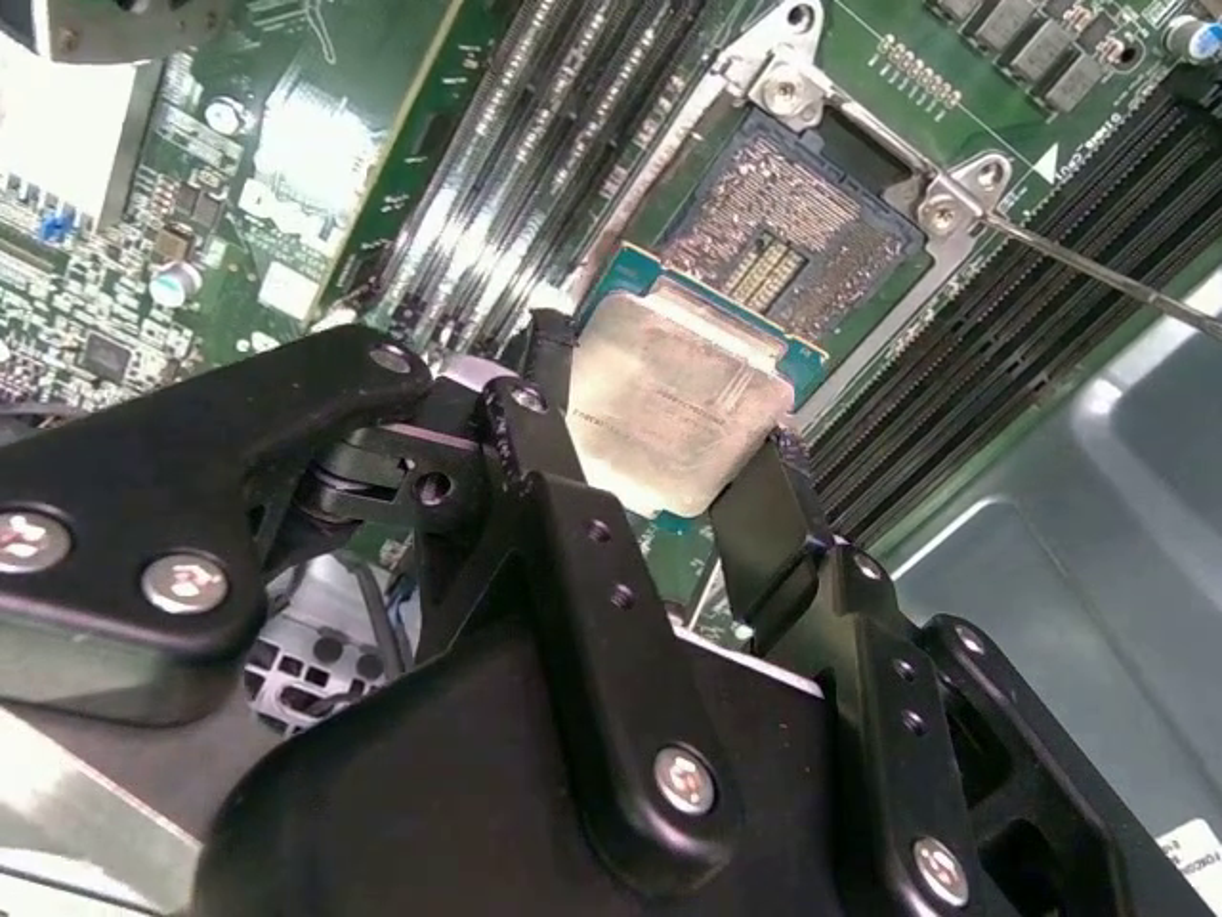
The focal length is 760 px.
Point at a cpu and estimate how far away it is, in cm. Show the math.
Position in the image: (669, 405)
Opposite edges: (575, 345), (757, 446)
Size in pixels = sqrt((757 - 575)^2 + (446 - 345)^2) = 208 px
Real size ≈ 4.0 cm
Depth = focal length * real size / size in pixels = 760 * 4.0 / 208 = 14.6 cm
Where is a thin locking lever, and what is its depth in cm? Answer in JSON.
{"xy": [1095, 270], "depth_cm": 13.8}
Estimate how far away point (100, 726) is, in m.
0.056
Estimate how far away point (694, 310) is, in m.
0.137
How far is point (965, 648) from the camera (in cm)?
10.9
